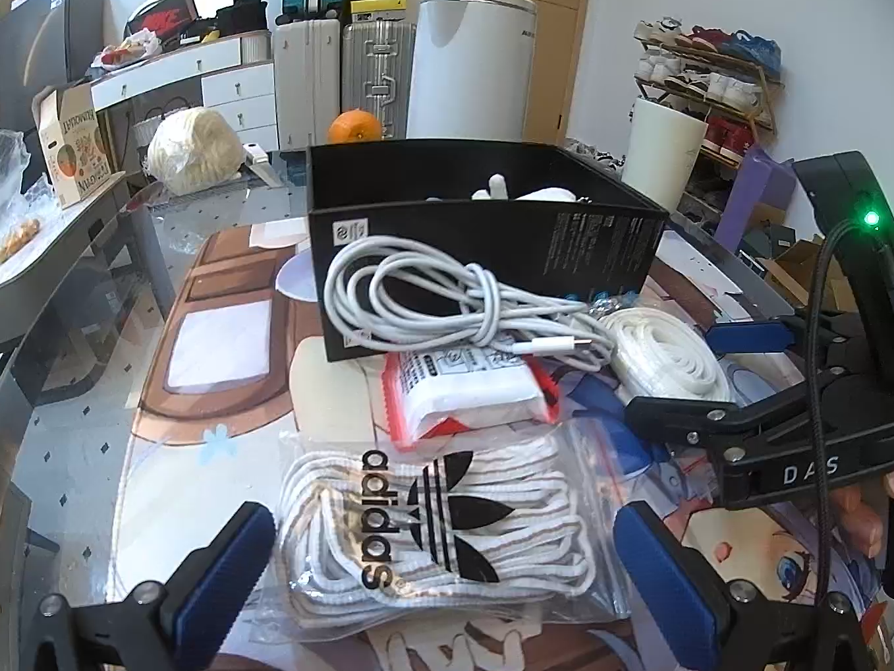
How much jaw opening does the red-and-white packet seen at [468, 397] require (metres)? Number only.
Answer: 0.03
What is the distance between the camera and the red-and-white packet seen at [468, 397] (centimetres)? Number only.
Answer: 14
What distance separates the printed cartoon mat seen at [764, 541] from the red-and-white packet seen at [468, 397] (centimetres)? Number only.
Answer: 15
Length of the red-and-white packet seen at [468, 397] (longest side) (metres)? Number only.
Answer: 0.07
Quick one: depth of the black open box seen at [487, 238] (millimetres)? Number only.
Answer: 161
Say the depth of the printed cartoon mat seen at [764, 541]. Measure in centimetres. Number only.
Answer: 13
